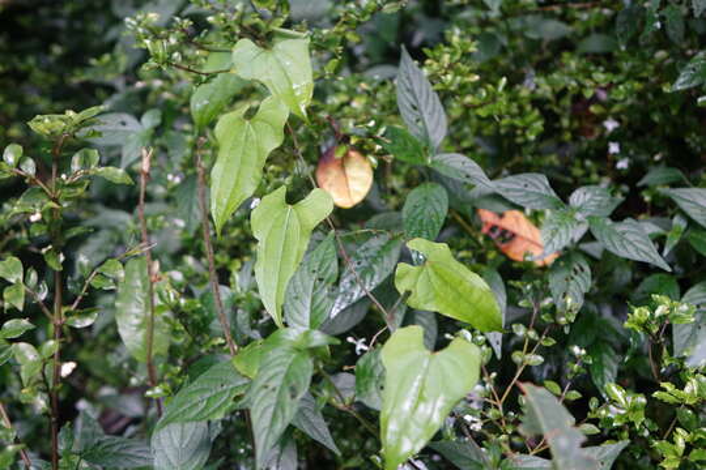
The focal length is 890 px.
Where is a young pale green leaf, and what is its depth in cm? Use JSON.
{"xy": [284, 242], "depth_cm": 48.7}
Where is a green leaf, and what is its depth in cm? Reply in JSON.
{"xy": [243, 156], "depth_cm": 50.2}
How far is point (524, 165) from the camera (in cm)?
72.6
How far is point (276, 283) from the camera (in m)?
0.477
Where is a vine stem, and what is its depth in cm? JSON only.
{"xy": [151, 270], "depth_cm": 59.5}
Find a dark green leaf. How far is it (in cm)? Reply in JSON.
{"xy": [420, 103], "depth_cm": 60.5}
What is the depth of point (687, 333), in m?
0.538
